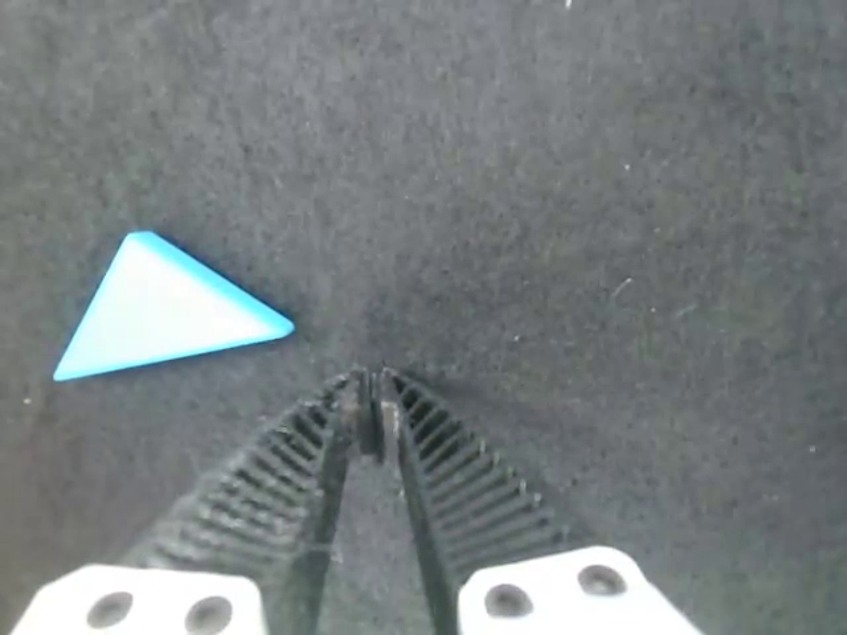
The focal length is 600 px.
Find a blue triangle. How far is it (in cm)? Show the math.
Pixel: (167, 310)
Edge pixels: (150, 231), (175, 358)
Apparent size = √((175 - 150)² + (358 - 231)²) = 129 px
True size ≈ 2.5 cm
Depth = focal length × true size / apparent size = 600 × 2.5 / 129 = 11.6 cm
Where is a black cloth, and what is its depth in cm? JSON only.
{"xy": [596, 159], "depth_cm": 11.2}
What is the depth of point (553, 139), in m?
0.112
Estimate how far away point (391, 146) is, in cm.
11.3
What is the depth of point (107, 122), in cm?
11.5
